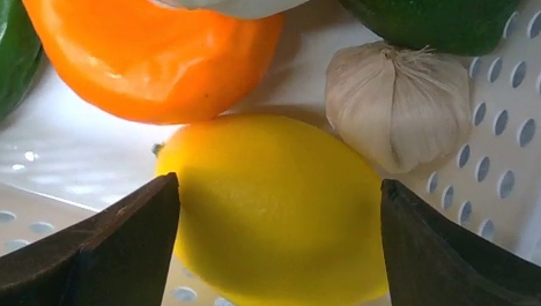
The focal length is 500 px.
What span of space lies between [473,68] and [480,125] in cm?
2.1

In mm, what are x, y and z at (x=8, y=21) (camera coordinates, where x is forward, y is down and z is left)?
(172, -45, 89)

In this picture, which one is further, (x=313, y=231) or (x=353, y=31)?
(x=353, y=31)

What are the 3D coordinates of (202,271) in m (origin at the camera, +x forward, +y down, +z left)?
(0.156, 0.036, 0.020)

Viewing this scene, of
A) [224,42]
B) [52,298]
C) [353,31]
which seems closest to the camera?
[52,298]

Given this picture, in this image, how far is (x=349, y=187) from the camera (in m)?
0.152

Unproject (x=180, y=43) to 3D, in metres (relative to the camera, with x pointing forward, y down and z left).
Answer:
(0.141, -0.031, 0.025)

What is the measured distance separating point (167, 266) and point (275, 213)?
1.30 inches

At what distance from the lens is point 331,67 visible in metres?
0.172

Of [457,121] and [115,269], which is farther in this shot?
[457,121]

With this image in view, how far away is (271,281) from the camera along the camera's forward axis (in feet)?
0.492

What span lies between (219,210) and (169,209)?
0.015m

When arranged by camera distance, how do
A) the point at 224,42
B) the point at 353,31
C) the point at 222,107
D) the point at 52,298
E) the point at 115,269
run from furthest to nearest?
1. the point at 353,31
2. the point at 222,107
3. the point at 224,42
4. the point at 115,269
5. the point at 52,298

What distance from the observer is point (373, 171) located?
0.534 ft

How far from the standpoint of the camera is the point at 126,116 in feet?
0.516

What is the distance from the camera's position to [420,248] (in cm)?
9.9

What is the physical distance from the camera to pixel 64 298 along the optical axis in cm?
8.0

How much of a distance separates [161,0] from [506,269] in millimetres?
76

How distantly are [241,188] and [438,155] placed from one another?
0.213 ft

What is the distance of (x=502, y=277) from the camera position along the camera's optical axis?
75 millimetres

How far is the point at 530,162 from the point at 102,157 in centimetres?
15.8

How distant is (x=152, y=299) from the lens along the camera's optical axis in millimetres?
125

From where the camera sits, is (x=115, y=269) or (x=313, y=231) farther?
(x=313, y=231)
